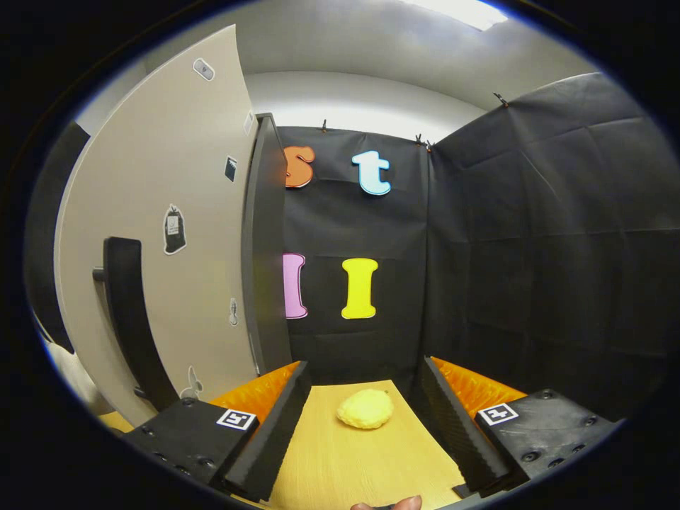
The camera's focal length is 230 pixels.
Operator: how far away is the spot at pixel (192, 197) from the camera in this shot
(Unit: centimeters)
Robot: Approx. 20 cm
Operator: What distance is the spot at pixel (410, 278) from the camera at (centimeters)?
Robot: Approx. 91 cm
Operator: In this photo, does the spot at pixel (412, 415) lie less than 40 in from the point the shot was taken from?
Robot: Yes
